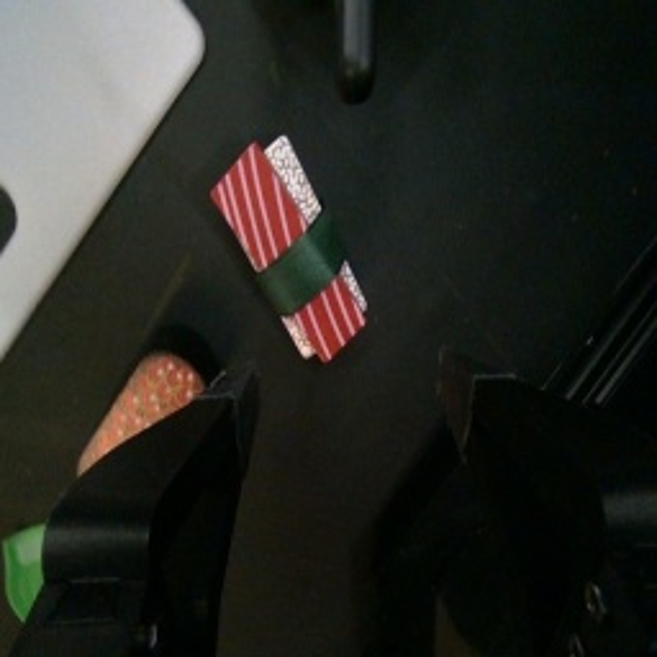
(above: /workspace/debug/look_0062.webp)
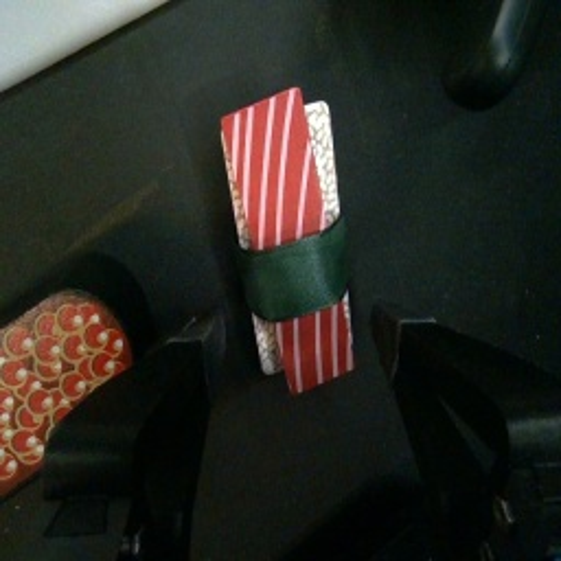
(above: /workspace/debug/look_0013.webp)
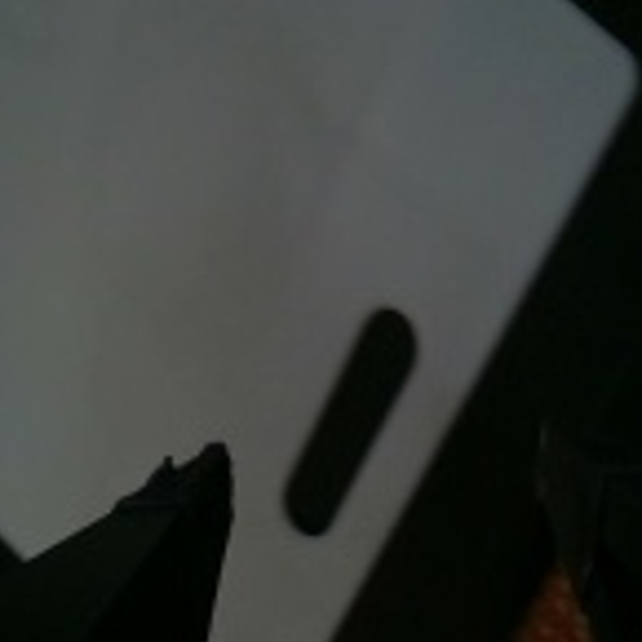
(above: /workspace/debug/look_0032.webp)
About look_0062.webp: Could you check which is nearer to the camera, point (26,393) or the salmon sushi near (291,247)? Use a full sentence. Comparing point (26,393) and the salmon sushi near (291,247), the smaller distance from the camera belongs to the salmon sushi near (291,247).
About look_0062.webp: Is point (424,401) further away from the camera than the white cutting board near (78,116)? Yes
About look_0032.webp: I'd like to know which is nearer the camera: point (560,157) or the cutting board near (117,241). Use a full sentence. Of point (560,157) and the cutting board near (117,241), the camera is closer to point (560,157).
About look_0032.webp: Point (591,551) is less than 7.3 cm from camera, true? No
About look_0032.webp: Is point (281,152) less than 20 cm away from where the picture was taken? No
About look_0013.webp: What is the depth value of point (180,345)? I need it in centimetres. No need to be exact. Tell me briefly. Point (180,345) has a depth from the camera of 11 cm.
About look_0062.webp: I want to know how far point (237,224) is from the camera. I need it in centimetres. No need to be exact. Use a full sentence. Relative to the camera, point (237,224) sits at a depth of 17 cm.
